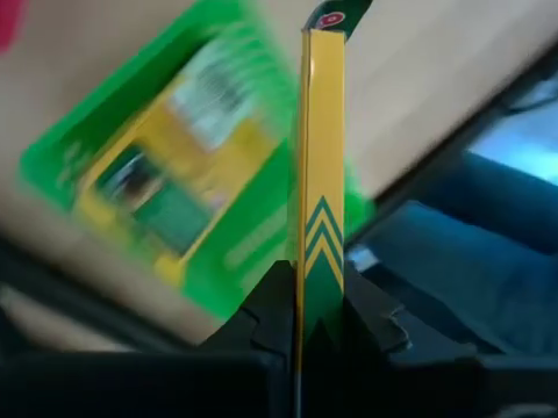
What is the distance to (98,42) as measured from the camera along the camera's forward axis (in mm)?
182

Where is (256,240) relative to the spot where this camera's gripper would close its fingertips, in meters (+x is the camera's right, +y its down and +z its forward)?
(-0.023, 0.000, 0.133)

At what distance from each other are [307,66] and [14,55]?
0.521ft

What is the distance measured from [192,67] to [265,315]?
0.14 m

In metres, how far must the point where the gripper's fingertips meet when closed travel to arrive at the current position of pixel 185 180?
0.11

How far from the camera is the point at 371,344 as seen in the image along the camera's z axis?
62mm

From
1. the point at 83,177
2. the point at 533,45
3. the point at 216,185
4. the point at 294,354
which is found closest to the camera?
the point at 294,354

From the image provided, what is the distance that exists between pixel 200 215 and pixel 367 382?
16.1 centimetres

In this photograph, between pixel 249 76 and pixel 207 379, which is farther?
pixel 249 76

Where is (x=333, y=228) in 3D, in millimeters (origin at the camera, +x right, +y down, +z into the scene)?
(11, 4, 79)

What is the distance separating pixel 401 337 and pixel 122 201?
0.15 metres

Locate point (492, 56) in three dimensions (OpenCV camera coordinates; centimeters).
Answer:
(16.9, -12.1, 30.0)

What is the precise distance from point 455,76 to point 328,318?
28.1cm

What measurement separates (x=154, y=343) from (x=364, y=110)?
0.737 ft

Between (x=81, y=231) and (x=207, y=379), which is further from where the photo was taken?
(x=81, y=231)

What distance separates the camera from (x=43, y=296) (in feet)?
0.73

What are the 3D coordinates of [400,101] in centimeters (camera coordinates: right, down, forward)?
(9.0, -8.0, 28.2)

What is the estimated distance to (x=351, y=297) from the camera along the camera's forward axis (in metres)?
0.08

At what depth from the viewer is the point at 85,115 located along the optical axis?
0.478 feet

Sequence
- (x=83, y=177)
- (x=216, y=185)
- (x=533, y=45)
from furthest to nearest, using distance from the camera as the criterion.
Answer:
(x=533, y=45) > (x=216, y=185) > (x=83, y=177)

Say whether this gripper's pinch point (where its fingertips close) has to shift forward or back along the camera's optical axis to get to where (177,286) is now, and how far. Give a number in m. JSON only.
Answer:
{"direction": "forward", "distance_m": 0.089}

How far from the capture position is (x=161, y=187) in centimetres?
19.0

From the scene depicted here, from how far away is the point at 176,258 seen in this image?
202 mm

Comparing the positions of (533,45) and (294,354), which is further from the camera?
(533,45)

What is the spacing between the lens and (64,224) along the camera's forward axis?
0.706 feet

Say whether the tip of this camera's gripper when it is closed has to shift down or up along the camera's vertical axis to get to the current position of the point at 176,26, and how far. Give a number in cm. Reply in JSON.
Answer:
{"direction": "up", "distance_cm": 9.4}

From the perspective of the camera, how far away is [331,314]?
7.6 centimetres
